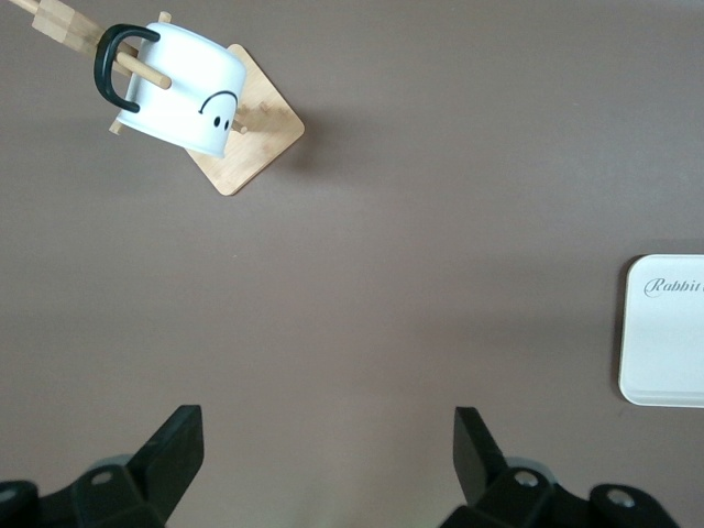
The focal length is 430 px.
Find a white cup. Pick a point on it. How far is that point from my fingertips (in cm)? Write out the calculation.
Where the fingertips would meet: pixel (328, 429), depth ≈ 16.4 cm
White cup: pixel (191, 114), depth ≈ 34.1 cm
Forward = object depth − fingertip depth = 34.1 − 16.4 = 17.7 cm
Right of the fingertips ≈ -12.1 cm
Down from the fingertips ≈ -18.6 cm
Total distance = √(forward² + right² + down²) = √(17.7² + (-12.1)² + (-18.6)²) = 28.4 cm
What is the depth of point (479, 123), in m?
0.60
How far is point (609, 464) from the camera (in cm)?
63.9
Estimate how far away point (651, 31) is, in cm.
56.2
